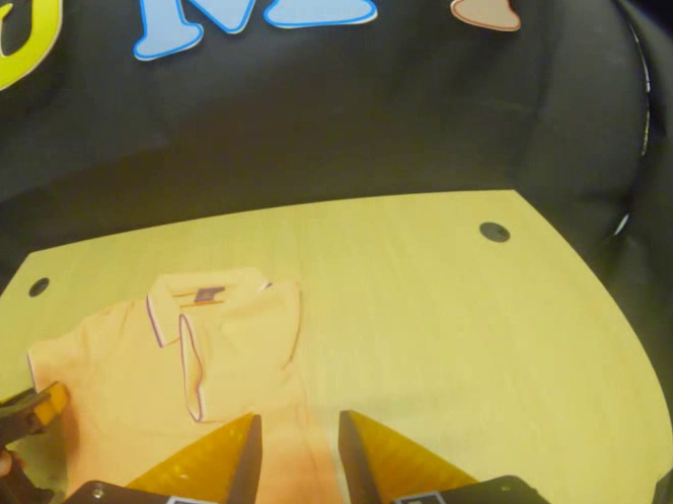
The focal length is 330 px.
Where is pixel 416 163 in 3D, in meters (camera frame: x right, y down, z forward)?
(0.140, -0.177, 0.554)

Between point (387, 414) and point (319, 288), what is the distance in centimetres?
20.2

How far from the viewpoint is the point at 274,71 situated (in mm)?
392

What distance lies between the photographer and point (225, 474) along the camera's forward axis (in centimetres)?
7.9

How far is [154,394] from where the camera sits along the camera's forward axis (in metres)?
0.29

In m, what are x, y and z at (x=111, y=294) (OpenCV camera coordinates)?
(-0.335, 0.059, 0.418)

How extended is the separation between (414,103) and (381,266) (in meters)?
0.29

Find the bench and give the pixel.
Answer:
[456,336]

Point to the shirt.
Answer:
[213,366]

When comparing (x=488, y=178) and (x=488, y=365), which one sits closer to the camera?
(x=488, y=365)

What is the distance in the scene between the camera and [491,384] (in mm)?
295

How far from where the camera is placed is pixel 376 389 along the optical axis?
11.73 inches

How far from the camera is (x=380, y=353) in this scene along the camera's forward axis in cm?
33.5

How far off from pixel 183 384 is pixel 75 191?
452 mm

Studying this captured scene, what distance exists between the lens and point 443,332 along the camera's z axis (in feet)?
1.18

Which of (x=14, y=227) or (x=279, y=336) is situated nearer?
(x=279, y=336)

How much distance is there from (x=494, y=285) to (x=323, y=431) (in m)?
0.31

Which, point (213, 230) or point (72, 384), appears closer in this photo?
point (72, 384)

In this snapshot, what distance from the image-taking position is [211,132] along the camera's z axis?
449 mm
